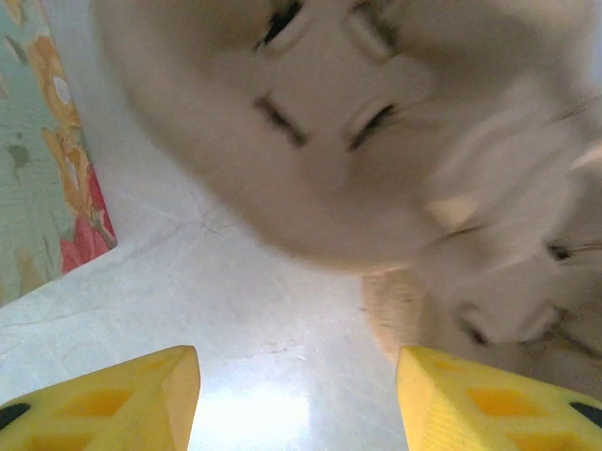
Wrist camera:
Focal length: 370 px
1. How far does pixel (161, 310) lie from the point of view of this shot? Answer in a sentence.
The camera's distance to pixel (161, 310) comes out to 17.0 centimetres.
2. Which one is less deep in the scene, pixel (79, 54) or pixel (392, 351)? Answer in a sentence.
The nearer to the camera, of pixel (79, 54) and pixel (392, 351), is pixel (79, 54).
3. distance from camera to pixel (159, 302)? Answer in a sentence.
The camera sees pixel (159, 302) at a depth of 17.0 centimetres.
4. Pixel (159, 302) from pixel (392, 351), distance? Answer in a sentence.
Pixel (159, 302) and pixel (392, 351) are 11.5 centimetres apart.
5. Pixel (296, 412) — depth? Answer in a sentence.
From where the picture was taken, pixel (296, 412) is about 18.6 centimetres away.
6. How far does pixel (203, 116) lie from the point of view of this shot? Answer in a sentence.
The distance from the camera to pixel (203, 116) is 16.4 centimetres.
7. what depth is pixel (218, 171) at
Answer in a sentence.
The camera's distance to pixel (218, 171) comes out to 16.7 centimetres.
8. I need the actual distance from pixel (218, 171) to pixel (296, 412), not the on-screen one. Answer in a sentence.
Going straight from pixel (218, 171) to pixel (296, 412) covers 12.6 centimetres.
